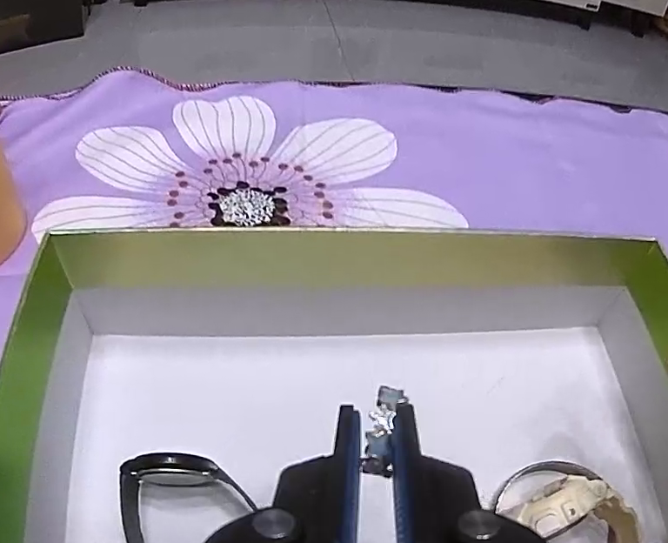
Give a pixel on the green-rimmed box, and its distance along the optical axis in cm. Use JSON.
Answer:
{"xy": [12, 385], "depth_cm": 15.6}

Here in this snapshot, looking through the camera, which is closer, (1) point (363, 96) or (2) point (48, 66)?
(1) point (363, 96)

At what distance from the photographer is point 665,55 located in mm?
1811

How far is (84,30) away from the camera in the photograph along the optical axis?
137.3 centimetres

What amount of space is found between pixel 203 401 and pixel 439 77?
1308 millimetres

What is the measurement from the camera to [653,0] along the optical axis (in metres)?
1.69

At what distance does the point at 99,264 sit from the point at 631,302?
9.83 inches

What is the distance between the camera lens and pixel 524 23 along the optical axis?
1.71m

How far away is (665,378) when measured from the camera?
211 mm

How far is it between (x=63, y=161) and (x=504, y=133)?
0.33m

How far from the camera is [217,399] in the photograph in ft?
0.76

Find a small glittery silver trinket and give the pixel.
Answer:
(379, 425)

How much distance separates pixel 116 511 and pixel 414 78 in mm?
1323

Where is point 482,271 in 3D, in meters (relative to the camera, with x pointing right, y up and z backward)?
(0.065, 0.000, -0.228)

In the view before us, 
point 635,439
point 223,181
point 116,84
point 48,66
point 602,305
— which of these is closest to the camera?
point 635,439

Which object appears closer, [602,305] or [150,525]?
[150,525]

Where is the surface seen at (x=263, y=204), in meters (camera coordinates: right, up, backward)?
(-0.042, 0.040, -0.316)

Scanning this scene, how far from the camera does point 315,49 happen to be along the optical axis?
138.7cm

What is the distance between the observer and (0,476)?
138 millimetres
